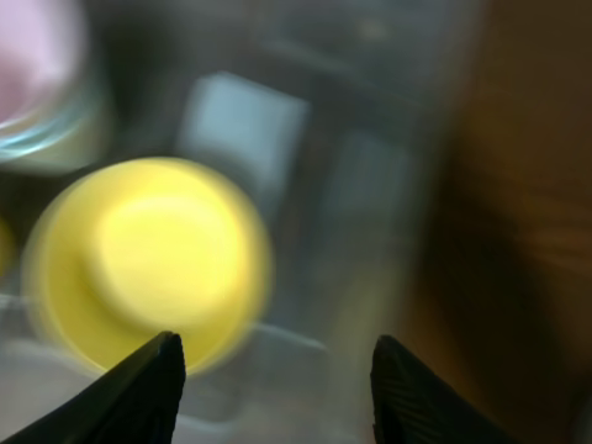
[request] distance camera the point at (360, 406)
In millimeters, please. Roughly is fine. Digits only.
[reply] 292
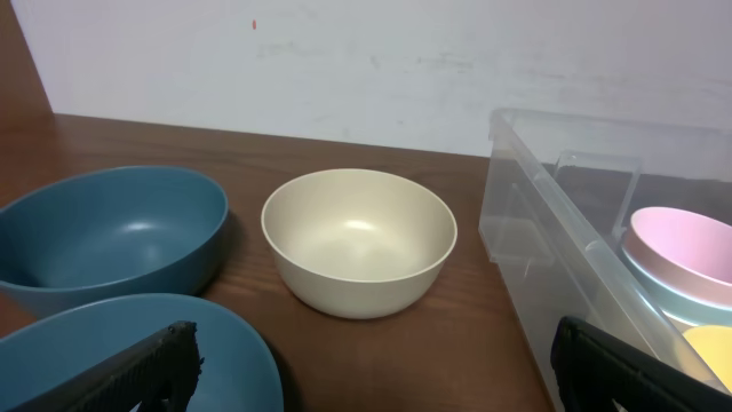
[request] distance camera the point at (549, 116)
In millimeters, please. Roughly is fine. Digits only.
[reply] 383
